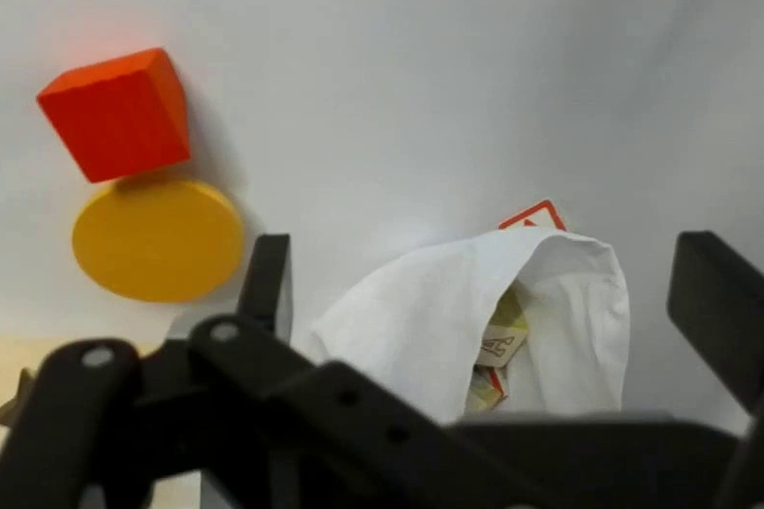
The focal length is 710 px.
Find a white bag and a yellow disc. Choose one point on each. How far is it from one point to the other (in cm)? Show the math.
White bag: pixel (400, 329), depth ≈ 29.2 cm
Yellow disc: pixel (159, 227), depth ≈ 29.8 cm
Difference in the image plane ≈ 10.9 cm
Depth difference = 29.8 − 29.2 = 0.6 cm
Total distance = √(difference in the image plane² + depth difference²) = √(10.9² + 0.6²) = 10.9 cm
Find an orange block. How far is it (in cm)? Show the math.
Pixel: (111, 103)
Opposite edges: (101, 62), (130, 174)
Span in pixels = √((130 − 101)² + (174 − 62)²) = 116 px
True span ≈ 4.2 cm
Depth = focal length × true span / span in pixels = 710 × 4.2 / 116 = 25.7 cm
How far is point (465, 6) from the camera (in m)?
0.273
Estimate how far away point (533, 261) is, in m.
0.307
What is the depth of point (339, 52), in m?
0.279
